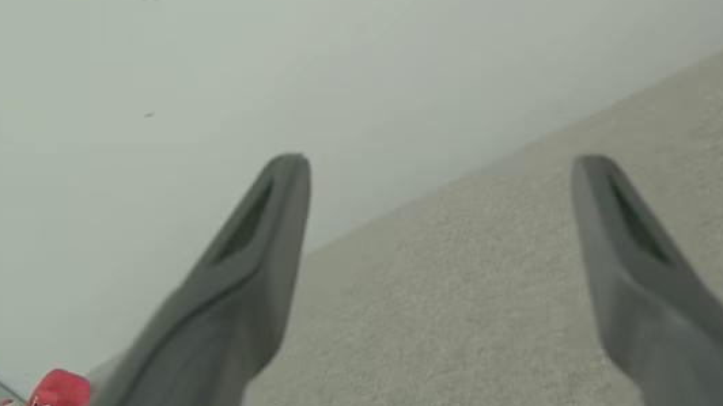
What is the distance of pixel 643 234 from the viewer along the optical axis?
8.6 cm

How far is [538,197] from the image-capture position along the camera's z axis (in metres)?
0.401

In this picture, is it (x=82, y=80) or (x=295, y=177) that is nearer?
(x=295, y=177)

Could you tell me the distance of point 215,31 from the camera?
663 mm

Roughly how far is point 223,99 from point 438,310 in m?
0.413

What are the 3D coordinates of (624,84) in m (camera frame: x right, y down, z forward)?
(0.246, -0.110, 0.592)

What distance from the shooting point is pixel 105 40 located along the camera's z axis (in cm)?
70.1

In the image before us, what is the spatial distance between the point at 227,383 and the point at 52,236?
0.891 metres

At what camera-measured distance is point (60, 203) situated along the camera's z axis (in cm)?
85.3

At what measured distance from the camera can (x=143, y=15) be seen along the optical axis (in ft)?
2.205

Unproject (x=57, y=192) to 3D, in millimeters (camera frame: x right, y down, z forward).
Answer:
(-364, -16, 843)

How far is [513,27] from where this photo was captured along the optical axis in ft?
1.922

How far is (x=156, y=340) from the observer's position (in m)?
0.079

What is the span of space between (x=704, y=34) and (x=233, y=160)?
1.633 ft

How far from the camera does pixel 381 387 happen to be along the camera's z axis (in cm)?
36.1

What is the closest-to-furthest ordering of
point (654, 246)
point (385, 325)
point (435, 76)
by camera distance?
point (654, 246) < point (385, 325) < point (435, 76)

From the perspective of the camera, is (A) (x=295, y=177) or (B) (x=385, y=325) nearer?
(A) (x=295, y=177)

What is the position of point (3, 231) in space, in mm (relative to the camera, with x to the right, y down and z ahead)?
(-457, 34, 907)

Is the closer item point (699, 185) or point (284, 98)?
point (699, 185)

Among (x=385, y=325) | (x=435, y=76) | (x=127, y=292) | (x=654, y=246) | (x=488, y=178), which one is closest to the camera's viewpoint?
(x=654, y=246)

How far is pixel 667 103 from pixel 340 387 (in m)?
0.258

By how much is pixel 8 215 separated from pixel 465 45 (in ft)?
2.058
